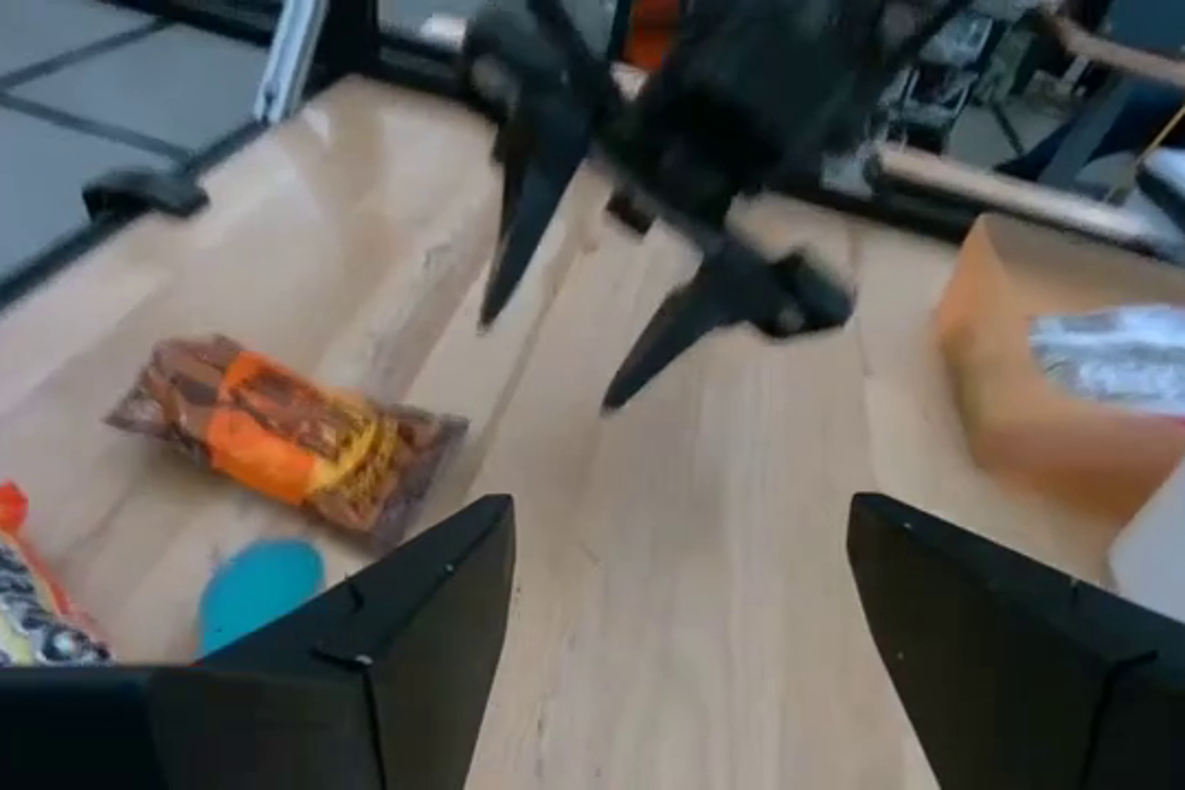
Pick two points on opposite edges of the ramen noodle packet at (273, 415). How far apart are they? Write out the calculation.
Real span ≈ 12.0 cm
Endpoints: (152, 359), (429, 488)
Apparent span = sqrt((429 - 152)^2 + (488 - 359)^2) = 306 px
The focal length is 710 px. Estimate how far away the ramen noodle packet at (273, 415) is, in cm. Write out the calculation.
Distance from the camera = focal length * real span / apparent span = 710 * 12.0 / 306 = 27.8 cm
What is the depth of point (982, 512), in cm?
35.9
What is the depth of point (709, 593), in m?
0.292
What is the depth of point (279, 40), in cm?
50.1
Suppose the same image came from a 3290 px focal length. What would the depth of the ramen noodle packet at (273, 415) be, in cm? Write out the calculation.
Distance from the camera = focal length * real span / apparent span = 3290 * 12.0 / 306 = 129.0 cm
